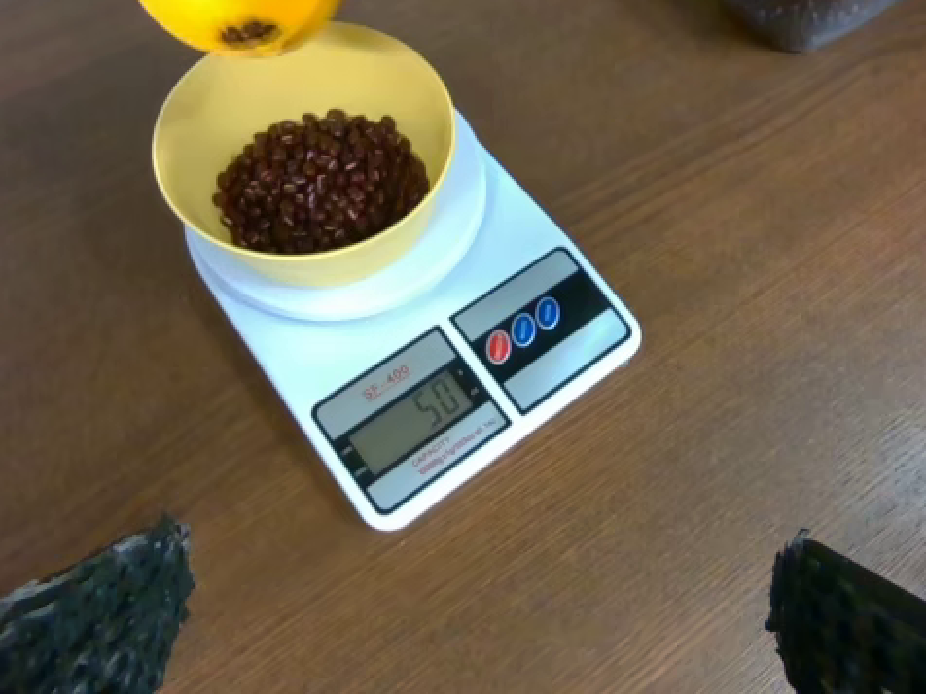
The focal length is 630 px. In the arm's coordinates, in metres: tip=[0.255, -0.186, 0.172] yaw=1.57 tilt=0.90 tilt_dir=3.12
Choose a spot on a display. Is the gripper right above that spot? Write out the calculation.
Display: pixel (436, 403)
Where the gripper would land: (478, 618)
Error right in the image ~ -0.020 m
Error up in the image ~ 0.086 m
Image right, in the arm's axes = (cos(yaw), sin(yaw)) = (cos(1.57), sin(1.57)) = (0.001, 1.000)
Image up, in the arm's axes = (-sin(yaw), cos(yaw)) = (-1.000, 0.001)
Move = error right * image right + error up * image up = -0.020 * (0.001, 1.000) + 0.086 * (-1.000, 0.001) = (-0.086, -0.020) m
Goal = tip + move = (0.255, -0.186) + (-0.086, -0.020) = (0.169, -0.206) m
Length of the move = sqrt((-0.086)**2 + (-0.020)**2) = 0.088 m
Lined up (within 0.02 m)? 0.088 >= 0.02, so no
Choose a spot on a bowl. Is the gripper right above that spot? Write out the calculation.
Bowl: pixel (355, 70)
Where the gripper would land: (478, 618)
Error right in the image ~ -0.060 m
Error up in the image ~ 0.226 m
Image right, in the arm's axes = (cos(yaw), sin(yaw)) = (cos(1.57), sin(1.57)) = (0.001, 1.000)
Image up, in the arm's axes = (-sin(yaw), cos(yaw)) = (-1.000, 0.001)
Move = error right * image right + error up * image up = -0.060 * (0.001, 1.000) + 0.226 * (-1.000, 0.001) = (-0.226, -0.060) m
Goal = tip + move = (0.255, -0.186) + (-0.226, -0.060) = (0.029, -0.246) m
Length of the move = sqrt((-0.226)**2 + (-0.060)**2) = 0.234 m
Lined up (within 0.02 m)? 0.234 >= 0.02, so no
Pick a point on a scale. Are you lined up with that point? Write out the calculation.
Scale: pixel (427, 360)
Where the gripper would land: (478, 618)
Error right in the image ~ -0.024 m
Error up in the image ~ 0.105 m
Image right, in the arm's axes = (cos(yaw), sin(yaw)) = (cos(1.57), sin(1.57)) = (0.001, 1.000)
Image up, in the arm's axes = (-sin(yaw), cos(yaw)) = (-1.000, 0.001)
Move = error right * image right + error up * image up = -0.024 * (0.001, 1.000) + 0.105 * (-1.000, 0.001) = (-0.105, -0.024) m
Goal = tip + move = (0.255, -0.186) + (-0.105, -0.024) = (0.150, -0.210) m
Length of the move = sqrt((-0.105)**2 + (-0.024)**2) = 0.108 m
Lined up (within 0.02 m)? 0.108 >= 0.02, so no
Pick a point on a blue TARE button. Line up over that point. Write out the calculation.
Blue TARE button: pixel (549, 306)
Where the gripper would land: (478, 618)
Error right in the image ~ 0.032 m
Error up in the image ~ 0.135 m
Image right, in the arm's axes = (cos(yaw), sin(yaw)) = (cos(1.57), sin(1.57)) = (0.001, 1.000)
Image up, in the arm's axes = (-sin(yaw), cos(yaw)) = (-1.000, 0.001)
Move = error right * image right + error up * image up = 0.032 * (0.001, 1.000) + 0.135 * (-1.000, 0.001) = (-0.135, 0.032) m
Goal = tip + move = (0.255, -0.186) + (-0.135, 0.032) = (0.120, -0.154) m
Length of the move = sqrt((-0.135)**2 + 0.032**2) = 0.139 m
Lined up before moving (within 0.02 m)? 0.139 >= 0.02, so no
